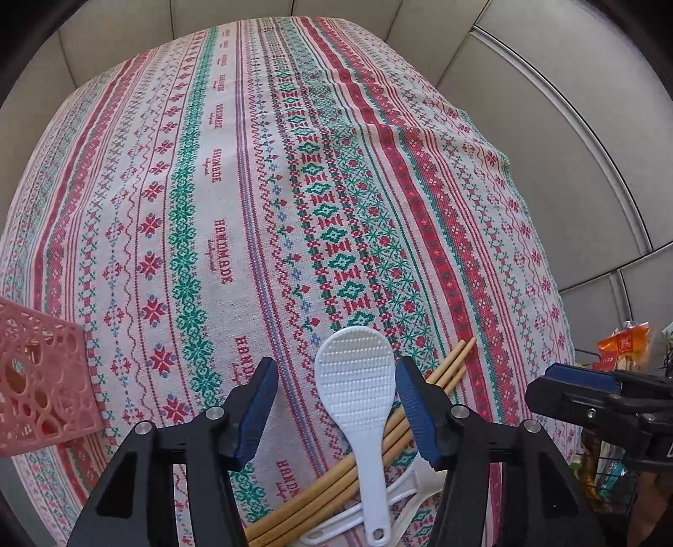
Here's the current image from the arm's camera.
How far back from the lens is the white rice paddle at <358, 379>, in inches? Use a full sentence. The white rice paddle at <358, 379> appears at a camera distance of 5.3 in.
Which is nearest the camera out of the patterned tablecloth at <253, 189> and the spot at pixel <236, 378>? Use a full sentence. Of the spot at pixel <236, 378> and the patterned tablecloth at <253, 189>, the one nearer the lens is the spot at pixel <236, 378>.
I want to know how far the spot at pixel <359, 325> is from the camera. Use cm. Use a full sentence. The z-distance from the camera to the spot at pixel <359, 325> is 14.3 cm.
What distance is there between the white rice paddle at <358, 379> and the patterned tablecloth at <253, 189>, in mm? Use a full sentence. The actual distance between the white rice paddle at <358, 379> and the patterned tablecloth at <253, 189> is close to 132 mm.
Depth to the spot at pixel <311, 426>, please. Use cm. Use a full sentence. The spot at pixel <311, 426> sits 12.7 cm from the camera.
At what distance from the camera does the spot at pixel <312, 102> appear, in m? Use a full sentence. The camera sees the spot at pixel <312, 102> at a depth of 0.195 m.
